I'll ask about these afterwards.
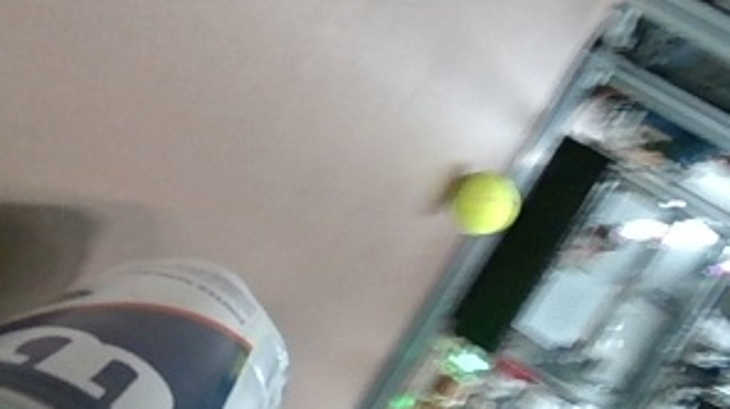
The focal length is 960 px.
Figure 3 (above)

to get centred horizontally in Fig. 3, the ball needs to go left.
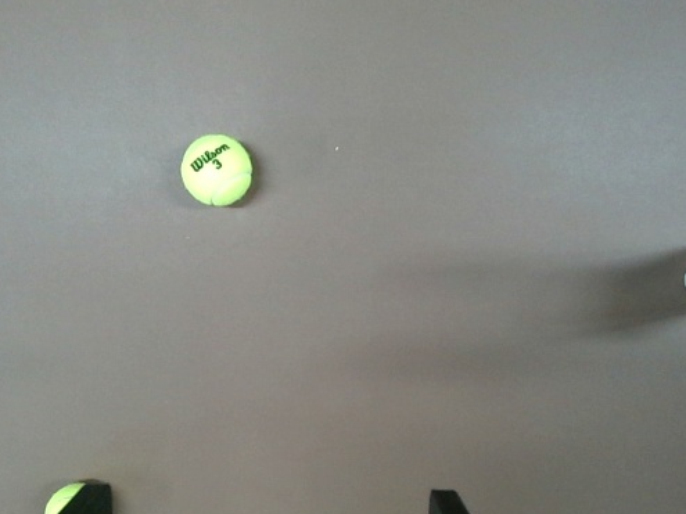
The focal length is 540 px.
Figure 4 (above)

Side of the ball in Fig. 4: left.
